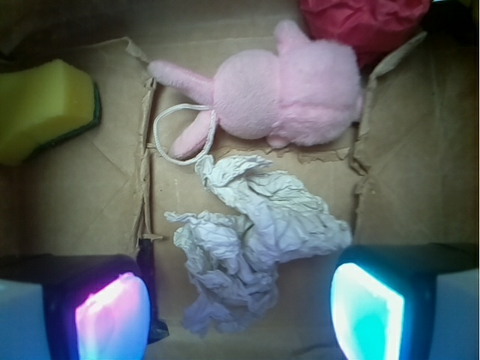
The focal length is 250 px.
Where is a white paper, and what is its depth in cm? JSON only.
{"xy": [251, 235], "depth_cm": 9.1}
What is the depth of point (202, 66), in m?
0.127
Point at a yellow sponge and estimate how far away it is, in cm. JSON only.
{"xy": [42, 108], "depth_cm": 10.6}
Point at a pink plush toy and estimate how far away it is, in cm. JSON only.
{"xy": [288, 97], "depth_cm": 9.5}
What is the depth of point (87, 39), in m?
0.128
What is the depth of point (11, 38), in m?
0.118
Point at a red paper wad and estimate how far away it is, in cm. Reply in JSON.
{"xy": [361, 22], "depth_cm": 8.6}
